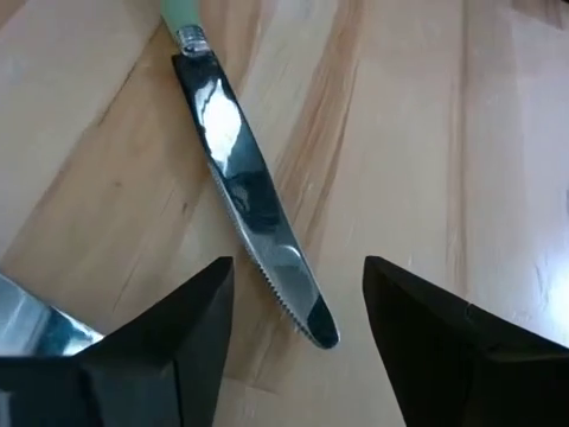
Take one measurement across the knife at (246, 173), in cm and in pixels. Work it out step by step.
Physical size ≈ 1.7 cm
Endpoints: (217, 186), (266, 165)
Size in pixels = √((266 − 217)² + (186 − 165)²) = 53 px
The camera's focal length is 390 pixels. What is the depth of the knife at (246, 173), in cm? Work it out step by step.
Depth = focal length × physical size / size in pixels = 390 × 1.7 / 53 = 12.5 cm
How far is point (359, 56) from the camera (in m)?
0.171
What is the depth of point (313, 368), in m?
0.110
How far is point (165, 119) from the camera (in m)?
0.131
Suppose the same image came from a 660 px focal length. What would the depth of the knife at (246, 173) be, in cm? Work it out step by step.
Depth = focal length × physical size / size in pixels = 660 × 1.7 / 53 = 21.2 cm
